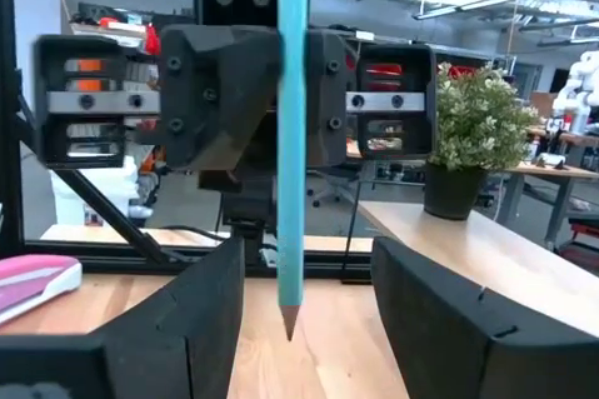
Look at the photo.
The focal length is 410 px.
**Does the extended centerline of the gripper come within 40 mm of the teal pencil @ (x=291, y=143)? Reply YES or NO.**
YES

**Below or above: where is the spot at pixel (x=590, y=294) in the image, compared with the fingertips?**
In the image, the spot at pixel (x=590, y=294) is below the fingertips.

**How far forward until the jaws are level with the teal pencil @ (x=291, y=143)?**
The teal pencil @ (x=291, y=143): 1.1 cm.

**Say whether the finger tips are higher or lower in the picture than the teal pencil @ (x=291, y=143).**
In the picture, the finger tips appear lower than the teal pencil @ (x=291, y=143).

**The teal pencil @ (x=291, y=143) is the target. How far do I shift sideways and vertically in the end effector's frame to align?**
Shift 0.4 cm left and 2.7 cm up.

